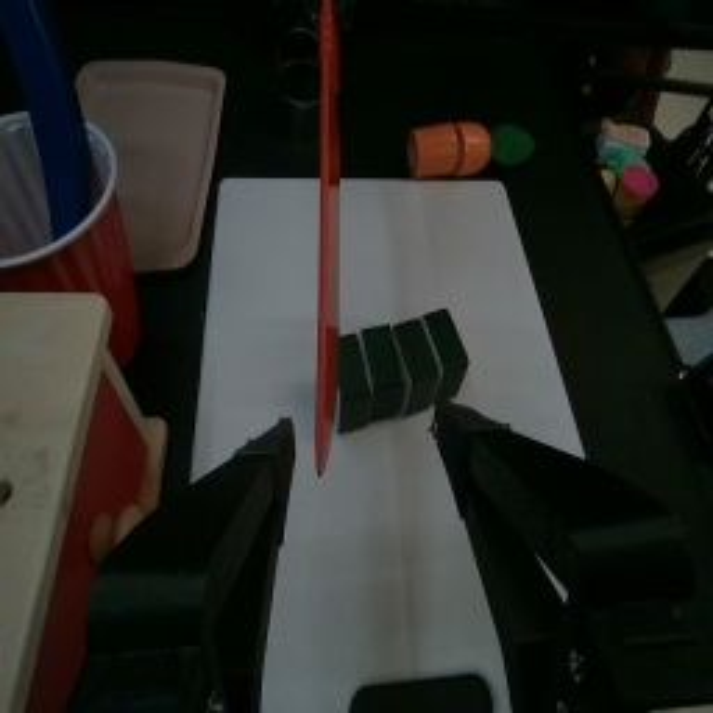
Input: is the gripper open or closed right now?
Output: open
Input: i need the depth for the spot at (405, 371)
Output: 286 mm
Input: Which has the lower depth value, the pink plate at (154, 140) or the white cutting board at (430, 558)?
Output: the white cutting board
Input: Judging from the image, how far is the spot at (405, 371) from the point at (667, 525)?
Output: 214 mm
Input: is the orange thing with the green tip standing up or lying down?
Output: lying on its side
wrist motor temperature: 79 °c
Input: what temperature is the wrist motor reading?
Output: the wrist motor is reading 79 °c.
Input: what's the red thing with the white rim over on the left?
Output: a cup
